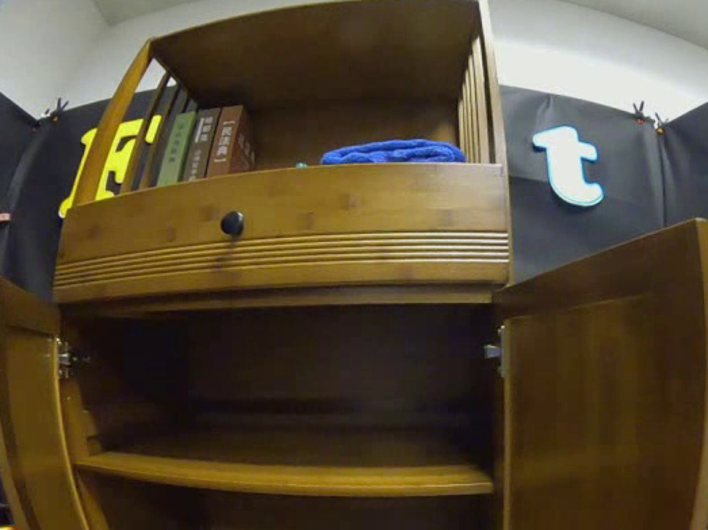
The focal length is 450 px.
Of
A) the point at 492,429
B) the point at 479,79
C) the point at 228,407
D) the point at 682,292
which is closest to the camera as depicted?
the point at 682,292

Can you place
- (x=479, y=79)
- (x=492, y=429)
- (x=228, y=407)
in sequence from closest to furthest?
(x=492, y=429) → (x=479, y=79) → (x=228, y=407)

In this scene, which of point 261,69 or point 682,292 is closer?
point 682,292

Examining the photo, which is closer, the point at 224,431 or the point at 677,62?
the point at 224,431

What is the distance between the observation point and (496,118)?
492mm

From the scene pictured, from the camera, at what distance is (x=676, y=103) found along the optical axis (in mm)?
1201

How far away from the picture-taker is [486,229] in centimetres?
43.0

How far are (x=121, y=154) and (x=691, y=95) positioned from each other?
6.330 feet

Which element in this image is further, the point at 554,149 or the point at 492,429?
the point at 554,149

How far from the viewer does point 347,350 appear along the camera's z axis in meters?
0.791

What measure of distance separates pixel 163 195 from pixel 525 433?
19.06 inches

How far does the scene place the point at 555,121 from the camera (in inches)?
45.31

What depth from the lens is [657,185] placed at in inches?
42.86

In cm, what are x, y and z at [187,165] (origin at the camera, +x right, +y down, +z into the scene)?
(-30.6, -21.5, 73.5)

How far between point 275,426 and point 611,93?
1.508 metres

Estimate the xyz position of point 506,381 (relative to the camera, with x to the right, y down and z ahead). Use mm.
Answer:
(141, 121, 368)

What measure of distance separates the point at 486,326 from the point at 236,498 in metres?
0.657

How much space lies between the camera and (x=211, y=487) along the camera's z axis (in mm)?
417

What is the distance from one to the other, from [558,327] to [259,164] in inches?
30.90

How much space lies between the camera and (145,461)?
47.9 cm

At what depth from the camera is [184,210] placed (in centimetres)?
47.0

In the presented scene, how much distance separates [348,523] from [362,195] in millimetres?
687

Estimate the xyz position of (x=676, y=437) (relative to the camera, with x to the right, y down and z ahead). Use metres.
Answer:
(0.133, 0.076, 0.129)
